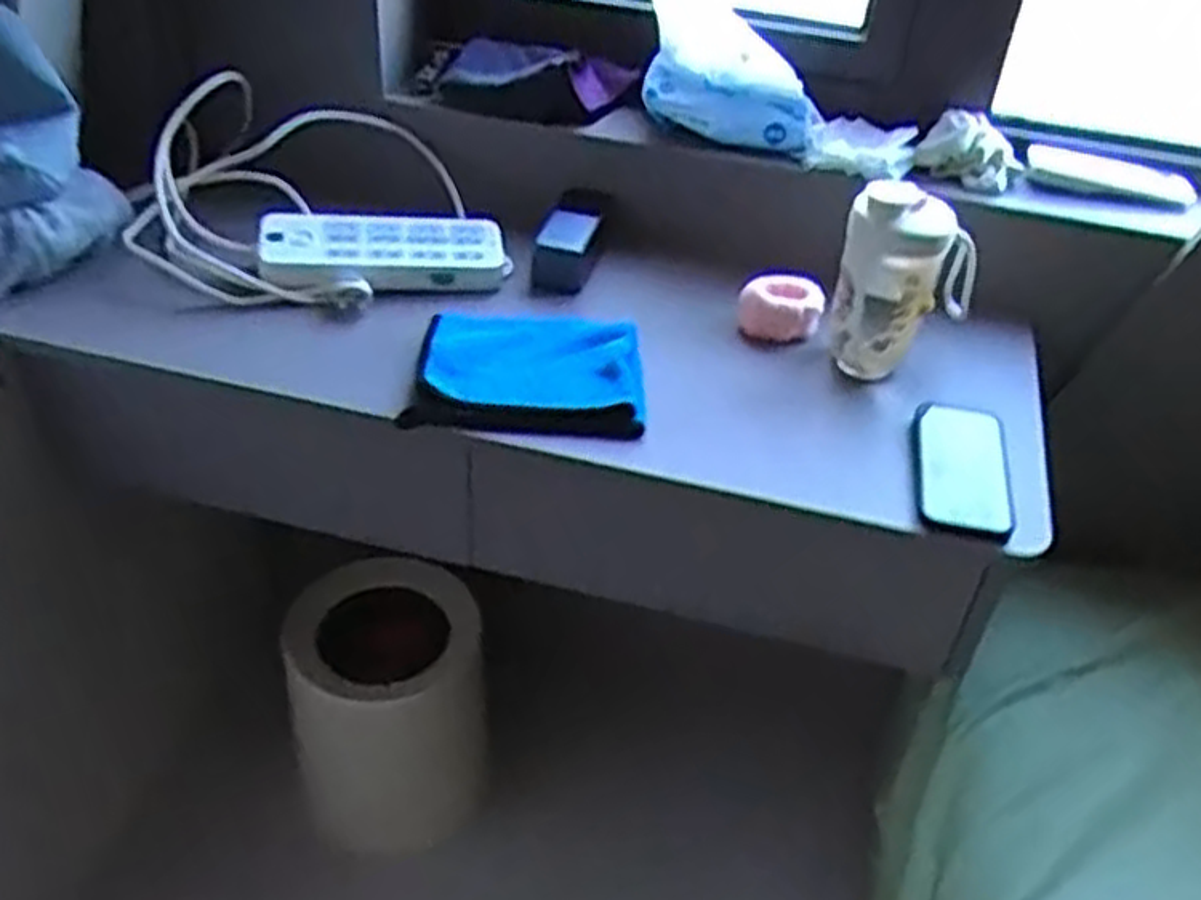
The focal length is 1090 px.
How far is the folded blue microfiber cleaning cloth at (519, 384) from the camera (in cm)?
92.6
